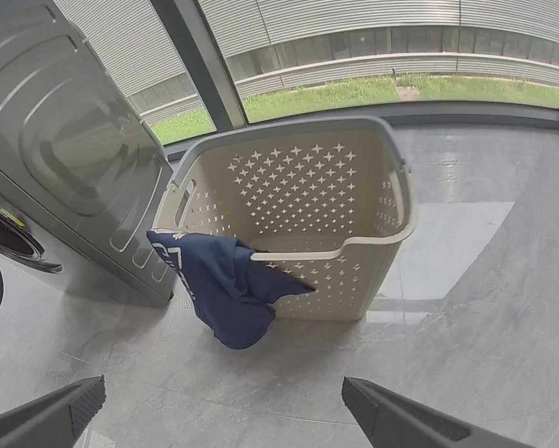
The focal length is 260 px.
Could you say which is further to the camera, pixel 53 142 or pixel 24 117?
pixel 53 142

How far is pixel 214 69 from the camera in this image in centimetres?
75.8

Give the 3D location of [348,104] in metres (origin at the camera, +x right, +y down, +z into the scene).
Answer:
(0.277, -0.455, 0.966)

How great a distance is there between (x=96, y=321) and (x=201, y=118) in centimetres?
89.1

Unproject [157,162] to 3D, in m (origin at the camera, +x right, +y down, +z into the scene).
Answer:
(-0.325, -0.177, 0.643)

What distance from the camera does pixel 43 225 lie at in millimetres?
316

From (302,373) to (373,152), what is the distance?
45.9 cm

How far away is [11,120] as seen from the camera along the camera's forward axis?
254 mm

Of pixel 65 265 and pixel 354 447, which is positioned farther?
pixel 65 265

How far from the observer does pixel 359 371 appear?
0.492 metres

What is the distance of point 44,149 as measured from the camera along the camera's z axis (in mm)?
318

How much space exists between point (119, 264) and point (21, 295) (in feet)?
3.317

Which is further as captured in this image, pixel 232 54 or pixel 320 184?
pixel 232 54

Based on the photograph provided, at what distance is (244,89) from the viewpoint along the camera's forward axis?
93.2 centimetres

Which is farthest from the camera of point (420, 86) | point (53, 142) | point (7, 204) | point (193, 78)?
point (420, 86)

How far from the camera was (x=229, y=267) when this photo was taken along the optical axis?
340 millimetres

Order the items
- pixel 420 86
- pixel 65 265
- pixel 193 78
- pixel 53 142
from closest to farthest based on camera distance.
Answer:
pixel 53 142, pixel 65 265, pixel 193 78, pixel 420 86

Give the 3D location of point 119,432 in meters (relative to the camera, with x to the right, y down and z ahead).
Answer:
(-0.392, 0.550, 0.450)

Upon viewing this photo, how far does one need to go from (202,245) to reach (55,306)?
94.1 cm

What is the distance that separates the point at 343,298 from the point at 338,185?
0.229 m

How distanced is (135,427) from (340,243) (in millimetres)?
722

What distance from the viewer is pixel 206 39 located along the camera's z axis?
72.2 centimetres

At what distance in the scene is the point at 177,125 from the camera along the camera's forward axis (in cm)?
103.8
